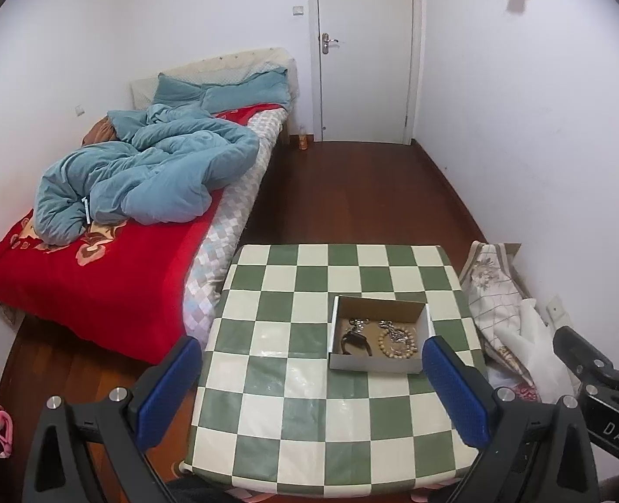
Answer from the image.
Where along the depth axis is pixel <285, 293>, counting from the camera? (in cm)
Approx. 59.7 centimeters
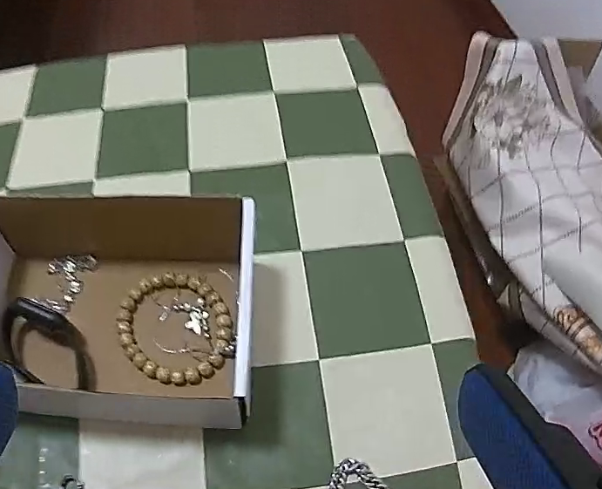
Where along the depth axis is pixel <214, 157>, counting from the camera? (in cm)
Approx. 41.9 centimeters
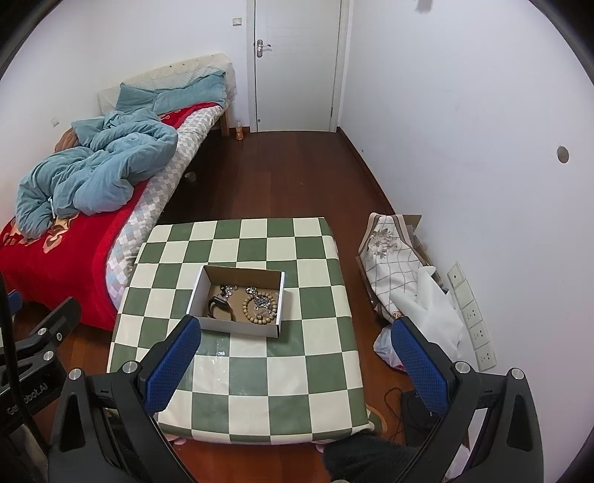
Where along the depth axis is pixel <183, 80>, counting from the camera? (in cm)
Approx. 155.1 centimeters
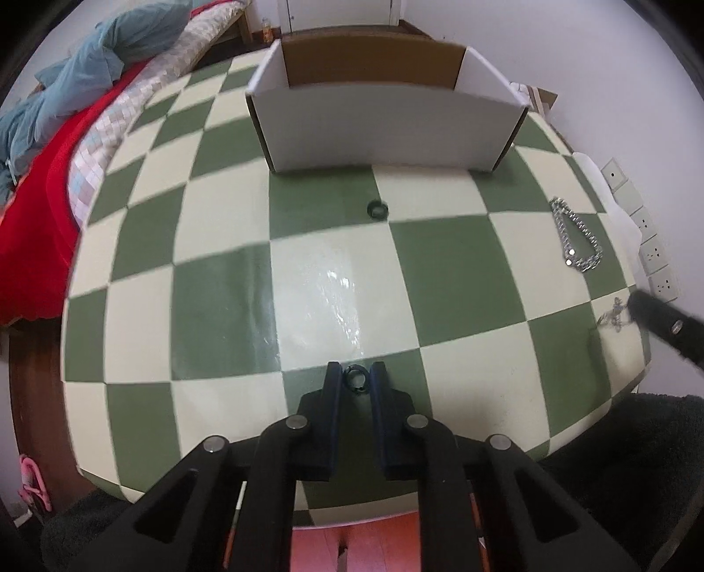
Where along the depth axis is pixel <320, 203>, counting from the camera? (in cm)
Approx. 17.2 centimeters
